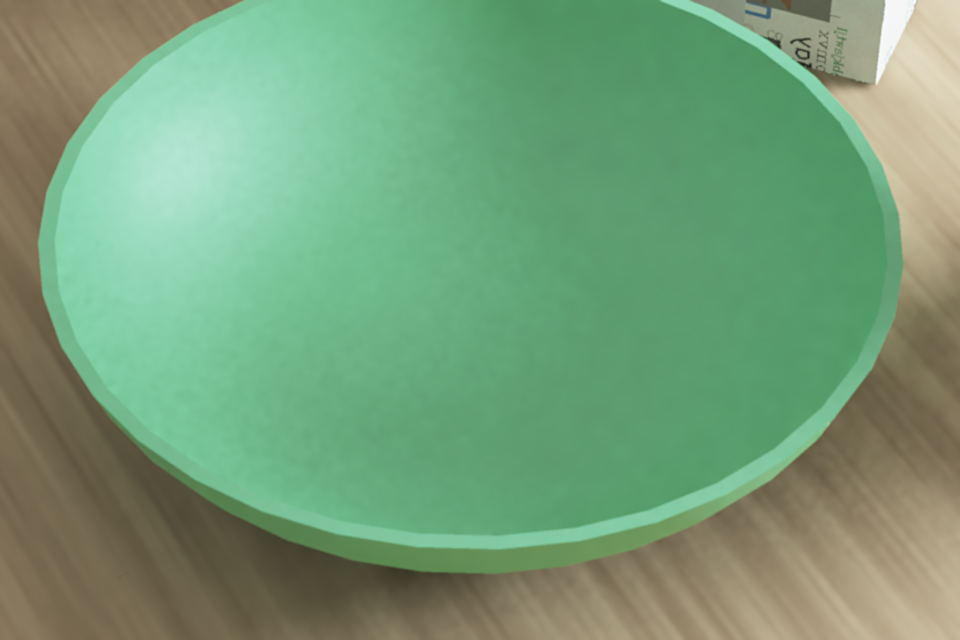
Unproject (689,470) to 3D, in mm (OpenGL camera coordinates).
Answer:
(39, -28, -663)

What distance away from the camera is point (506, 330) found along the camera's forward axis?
0.697 metres

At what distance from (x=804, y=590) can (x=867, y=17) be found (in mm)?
144

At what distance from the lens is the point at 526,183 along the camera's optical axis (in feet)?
2.372

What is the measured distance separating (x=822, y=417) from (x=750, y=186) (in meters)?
0.085

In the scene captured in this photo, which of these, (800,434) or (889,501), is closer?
(800,434)

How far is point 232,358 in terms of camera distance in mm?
689

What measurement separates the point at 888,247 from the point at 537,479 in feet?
0.256

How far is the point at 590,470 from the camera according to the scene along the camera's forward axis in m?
0.670

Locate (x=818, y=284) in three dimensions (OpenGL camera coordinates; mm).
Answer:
(64, 7, -684)

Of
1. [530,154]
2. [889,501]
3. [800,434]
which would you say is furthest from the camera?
[530,154]

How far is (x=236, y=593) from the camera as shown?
2.142 ft

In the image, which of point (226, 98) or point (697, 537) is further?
point (226, 98)

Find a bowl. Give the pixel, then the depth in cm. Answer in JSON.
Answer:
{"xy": [471, 270], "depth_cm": 70.9}

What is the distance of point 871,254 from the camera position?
26.44 inches

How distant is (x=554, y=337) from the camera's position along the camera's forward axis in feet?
2.281

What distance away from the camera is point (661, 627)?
0.648 meters

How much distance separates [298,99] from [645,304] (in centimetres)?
8.2
